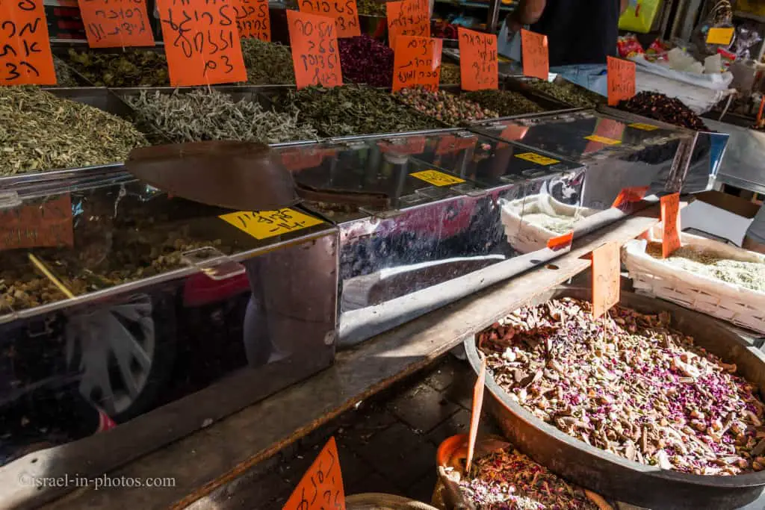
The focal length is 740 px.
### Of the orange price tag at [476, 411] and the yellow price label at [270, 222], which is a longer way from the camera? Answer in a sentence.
My answer is the orange price tag.

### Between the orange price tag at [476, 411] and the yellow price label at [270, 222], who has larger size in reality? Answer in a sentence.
That's the orange price tag.

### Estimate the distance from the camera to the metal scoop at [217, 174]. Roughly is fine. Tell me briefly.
Around 0.94 m.

